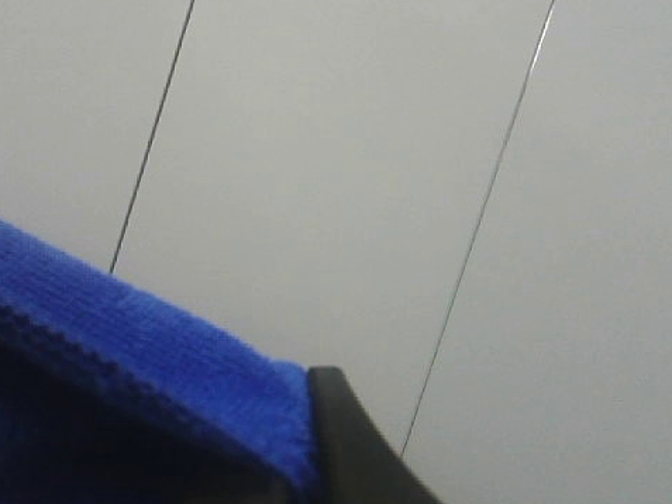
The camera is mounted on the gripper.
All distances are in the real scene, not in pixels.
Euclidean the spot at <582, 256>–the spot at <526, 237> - 6.8cm
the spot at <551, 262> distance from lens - 85.5cm
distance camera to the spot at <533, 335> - 86.2cm
